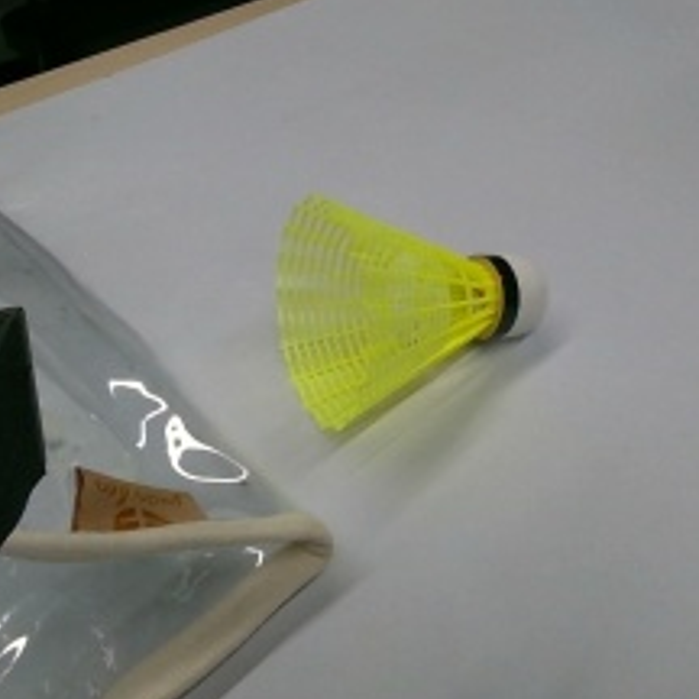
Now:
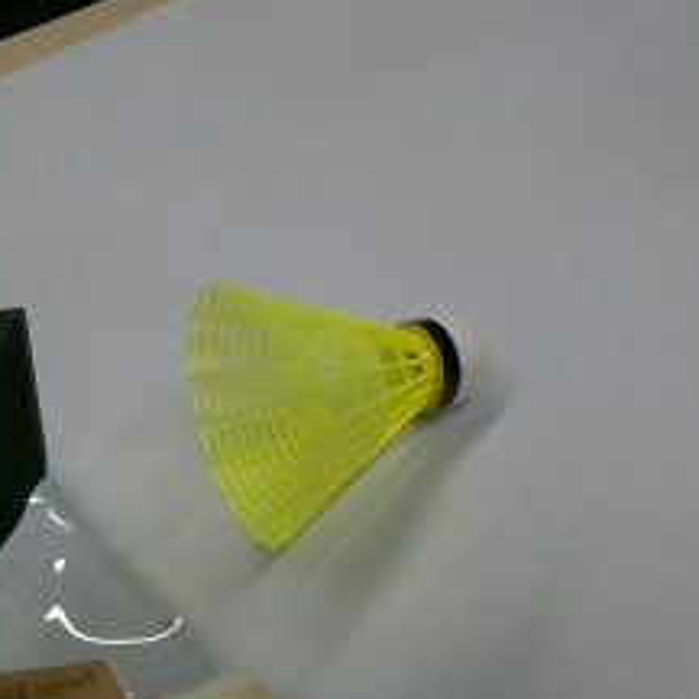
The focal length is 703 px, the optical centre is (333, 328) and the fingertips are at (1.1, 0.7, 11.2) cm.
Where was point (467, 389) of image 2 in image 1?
[524, 322]
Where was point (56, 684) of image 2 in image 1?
[151, 497]
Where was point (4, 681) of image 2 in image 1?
[112, 481]
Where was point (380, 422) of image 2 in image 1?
[442, 333]
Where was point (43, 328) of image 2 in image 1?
[153, 261]
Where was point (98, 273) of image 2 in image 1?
[206, 217]
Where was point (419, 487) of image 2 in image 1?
[473, 401]
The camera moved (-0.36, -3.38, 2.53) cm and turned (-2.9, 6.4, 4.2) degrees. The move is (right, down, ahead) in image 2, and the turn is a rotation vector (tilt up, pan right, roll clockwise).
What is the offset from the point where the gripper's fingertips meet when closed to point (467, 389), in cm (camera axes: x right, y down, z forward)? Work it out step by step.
Same point in image 1: (524, 322)
Lens distortion: small
Without the rotation = (524, 322) rotated by (2.9, -6.4, -4.2) degrees = (440, 276)
Shift in y = 276 - 389 = -113 px
Pixels from centre = 276 - 328 = -52 px
Depth = (focal length · move down - pixels from centre · move ahead) / shift = (703 · (-3.38) - (-52) · 2.53) / (-113) = (-2376.14 - (-131.56)) / (-113) = -2244.58 / (-113) = 19.9 cm
Right of the camera = (x - centre x) · depth / focal length = (467 - 333) · 19.9 / 703 = 3.8 cm
Down from the camera = (y - centre y) · depth / focal length = (389 - 328) · 19.9 / 703 = 1.7 cm
From the fingertips = (right, down, depth) - fingertips = (3.8, 1.7, 19.9) - (1.1, 0.7, 11.2) = (2.7, 1.0, 8.7) cm
Is that point where the fingertips would close? no
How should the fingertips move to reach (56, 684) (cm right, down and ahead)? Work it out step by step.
Same point in image 1: (151, 497)
Lens distortion: small
Without the rotation = (151, 497) rotated by (2.9, -6.4, -4.2) degrees = (79, 481)
Shift in y = 481 - 684 = -203 px
Pixels from centre = 481 - 328 = 153 px
Depth = (focal length · move down - pixels from centre · move ahead) / shift = (703 · (-3.38) - 153 · 2.53) / (-203) = (-2376.14 - 387.09) / (-203) = -2763.23 / (-203) = 13.6 cm
Right of the camera = (x - centre x) · depth / focal length = (56 - 333) · 13.6 / 703 = -5.4 cm
Down from the camera = (y - centre y) · depth / focal length = (684 - 328) · 13.6 / 703 = 6.9 cm
From the fingertips = (right, down, depth) - fingertips = (-5.4, 6.9, 13.6) - (1.1, 0.7, 11.2) = (-6.5, 6.2, 2.4) cm
Is that point where the fingertips would close? no
